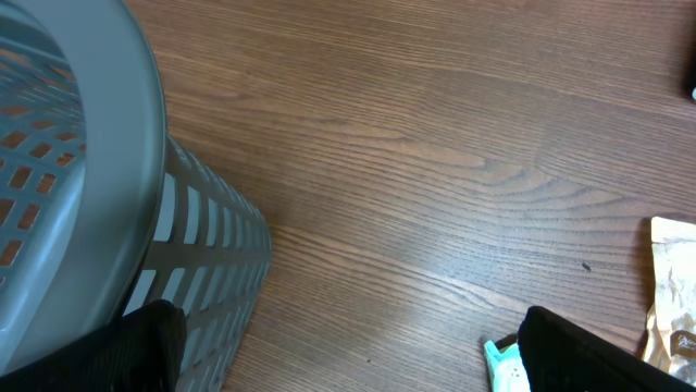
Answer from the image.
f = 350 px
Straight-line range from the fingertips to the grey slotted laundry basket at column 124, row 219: 6.1 centimeters.
